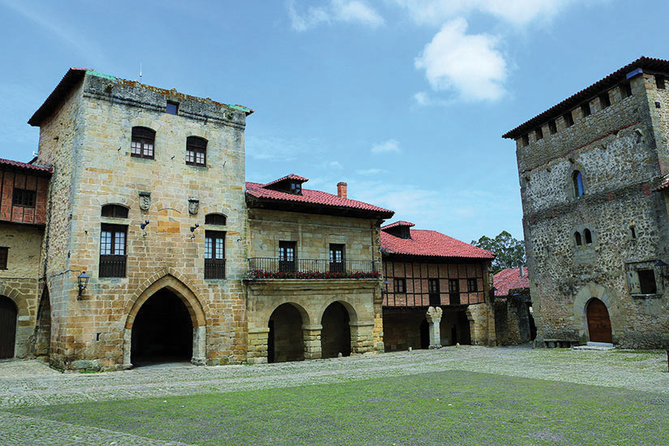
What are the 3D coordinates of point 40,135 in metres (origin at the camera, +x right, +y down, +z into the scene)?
(-13.86, -4.12, 22.02)

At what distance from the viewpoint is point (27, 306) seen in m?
19.0

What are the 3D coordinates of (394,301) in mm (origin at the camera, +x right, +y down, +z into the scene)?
(3399, 4432, 26406)

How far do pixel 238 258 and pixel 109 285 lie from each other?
202 inches

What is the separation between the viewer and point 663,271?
18.6 m

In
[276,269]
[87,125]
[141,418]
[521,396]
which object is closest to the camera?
[141,418]

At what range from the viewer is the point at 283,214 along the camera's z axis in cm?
2144

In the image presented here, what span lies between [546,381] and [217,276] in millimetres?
12789

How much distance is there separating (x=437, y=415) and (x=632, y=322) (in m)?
15.4

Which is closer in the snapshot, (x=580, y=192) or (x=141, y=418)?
(x=141, y=418)

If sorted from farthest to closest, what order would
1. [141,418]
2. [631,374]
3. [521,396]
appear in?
[631,374] → [521,396] → [141,418]

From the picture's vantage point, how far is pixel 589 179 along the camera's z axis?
22.0 meters

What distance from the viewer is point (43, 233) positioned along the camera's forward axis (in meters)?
19.6

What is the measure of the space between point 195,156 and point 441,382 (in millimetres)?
13448

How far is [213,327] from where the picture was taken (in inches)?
749

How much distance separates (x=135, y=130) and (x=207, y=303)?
750 centimetres

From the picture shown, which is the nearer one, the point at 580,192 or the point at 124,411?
the point at 124,411

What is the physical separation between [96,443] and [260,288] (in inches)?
514

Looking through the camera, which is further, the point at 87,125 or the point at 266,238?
the point at 266,238

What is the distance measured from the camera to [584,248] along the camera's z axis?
2233 centimetres

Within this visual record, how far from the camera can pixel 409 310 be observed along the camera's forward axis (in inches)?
1058

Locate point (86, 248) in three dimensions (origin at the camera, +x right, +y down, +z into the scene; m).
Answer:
(-8.92, 0.92, 16.77)

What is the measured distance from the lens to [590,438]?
708 cm
